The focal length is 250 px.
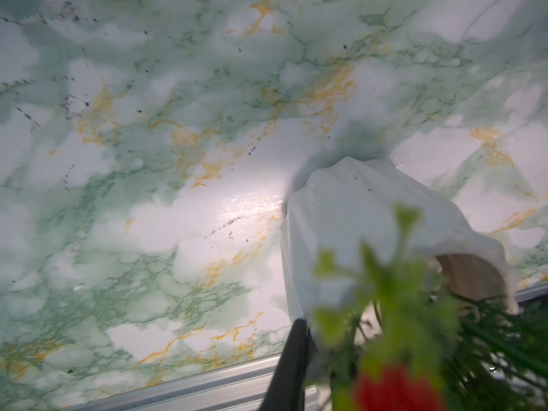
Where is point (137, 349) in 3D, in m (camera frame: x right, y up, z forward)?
(-0.101, -0.102, 0.214)

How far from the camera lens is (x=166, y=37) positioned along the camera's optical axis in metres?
0.123

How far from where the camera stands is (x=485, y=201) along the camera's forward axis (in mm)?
150

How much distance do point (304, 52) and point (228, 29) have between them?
3.8cm

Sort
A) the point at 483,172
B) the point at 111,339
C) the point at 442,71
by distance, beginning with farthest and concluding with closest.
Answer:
the point at 111,339, the point at 483,172, the point at 442,71

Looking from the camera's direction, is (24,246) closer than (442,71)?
No

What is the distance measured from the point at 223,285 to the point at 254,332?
50 millimetres

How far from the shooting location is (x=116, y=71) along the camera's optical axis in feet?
0.431

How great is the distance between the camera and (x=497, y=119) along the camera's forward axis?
128mm

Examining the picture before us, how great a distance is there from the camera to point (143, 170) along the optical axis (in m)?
0.152

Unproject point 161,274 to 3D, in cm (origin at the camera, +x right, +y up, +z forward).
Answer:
(-7.3, -4.3, 18.4)

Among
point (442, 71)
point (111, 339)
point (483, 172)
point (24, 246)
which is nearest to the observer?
point (442, 71)

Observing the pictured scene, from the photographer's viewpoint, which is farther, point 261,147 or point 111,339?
point 111,339

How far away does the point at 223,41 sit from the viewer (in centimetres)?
12.2

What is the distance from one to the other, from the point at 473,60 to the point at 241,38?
0.124 meters

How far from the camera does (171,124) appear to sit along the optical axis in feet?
0.461

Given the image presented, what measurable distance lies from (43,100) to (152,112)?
0.050 metres

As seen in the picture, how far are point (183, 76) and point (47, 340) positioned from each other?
20.5cm

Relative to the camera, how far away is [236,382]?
0.758ft

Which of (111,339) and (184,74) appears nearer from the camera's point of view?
(184,74)

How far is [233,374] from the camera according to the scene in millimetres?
225

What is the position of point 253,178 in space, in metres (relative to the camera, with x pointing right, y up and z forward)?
(-0.011, 0.016, 0.151)

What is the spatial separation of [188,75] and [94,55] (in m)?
0.042
